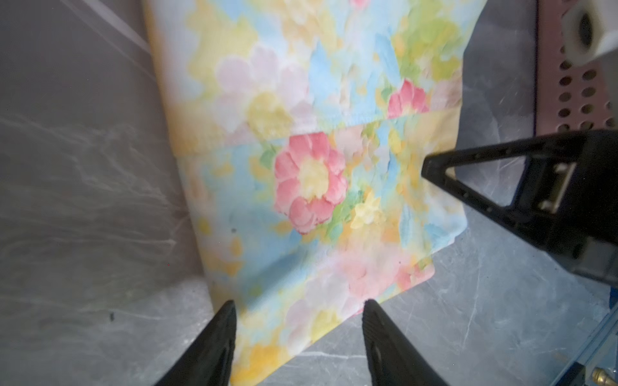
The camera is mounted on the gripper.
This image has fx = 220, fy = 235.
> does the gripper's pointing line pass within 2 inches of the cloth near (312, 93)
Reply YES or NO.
NO
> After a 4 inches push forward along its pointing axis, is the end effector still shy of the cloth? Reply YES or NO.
NO
